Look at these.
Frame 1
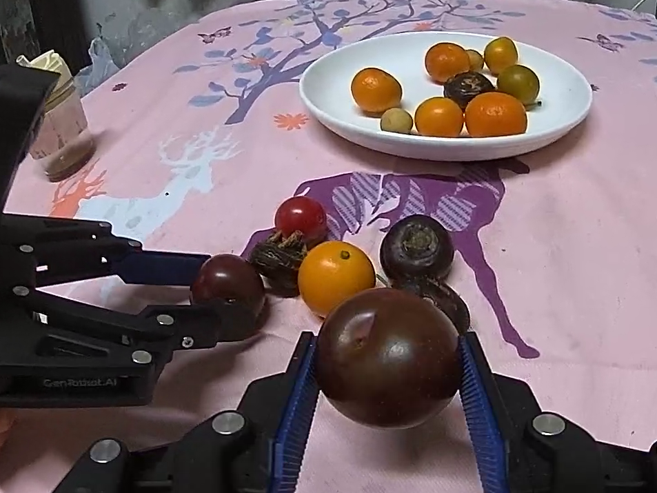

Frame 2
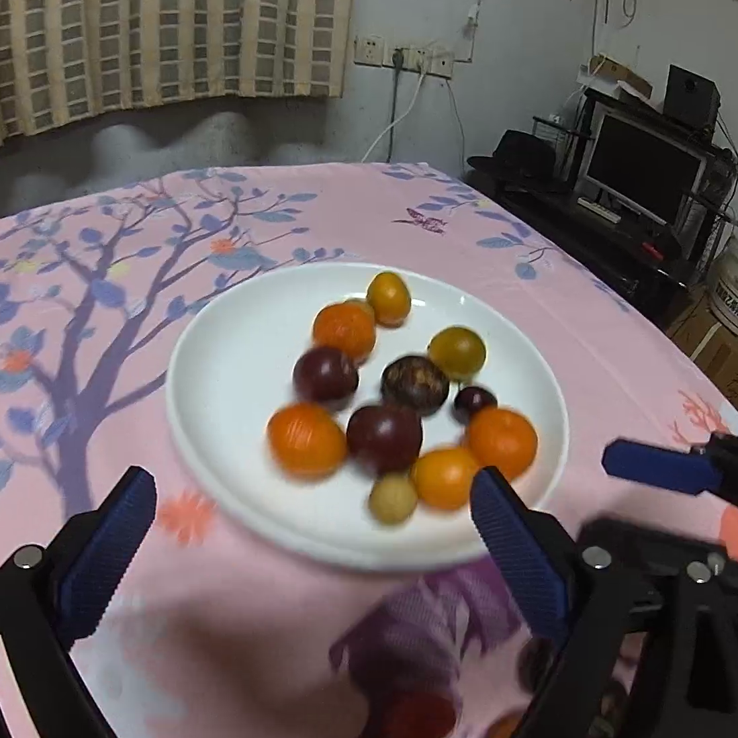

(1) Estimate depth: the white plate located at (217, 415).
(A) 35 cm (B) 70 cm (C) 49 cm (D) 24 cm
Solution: D
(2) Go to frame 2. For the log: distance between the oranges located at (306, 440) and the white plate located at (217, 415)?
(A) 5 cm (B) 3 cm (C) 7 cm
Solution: C
